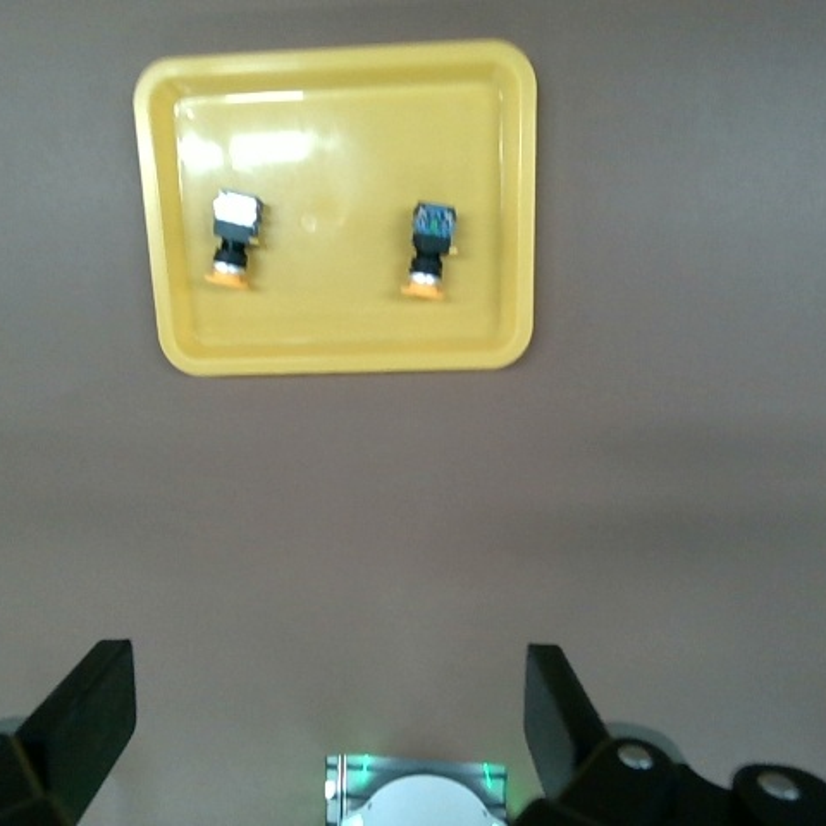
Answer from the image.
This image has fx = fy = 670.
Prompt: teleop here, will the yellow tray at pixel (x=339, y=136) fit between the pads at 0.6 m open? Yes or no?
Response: yes

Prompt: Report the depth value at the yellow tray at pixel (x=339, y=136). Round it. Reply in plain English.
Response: As far as I can tell, the yellow tray at pixel (x=339, y=136) is 0.58 m from the camera.

